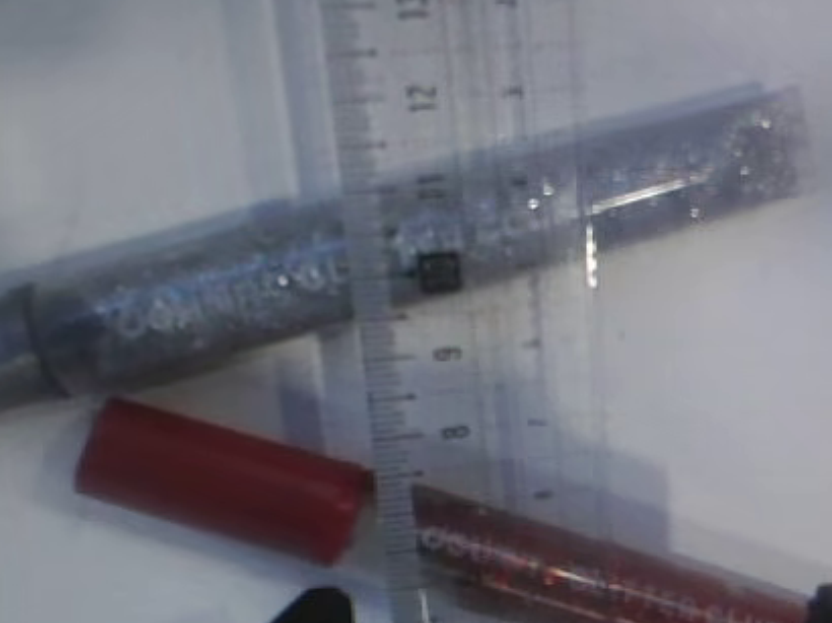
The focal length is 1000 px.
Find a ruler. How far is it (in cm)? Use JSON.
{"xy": [449, 49], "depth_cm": 12.5}
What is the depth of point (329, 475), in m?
0.127
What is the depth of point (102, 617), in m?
0.132
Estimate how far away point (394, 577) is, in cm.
13.2
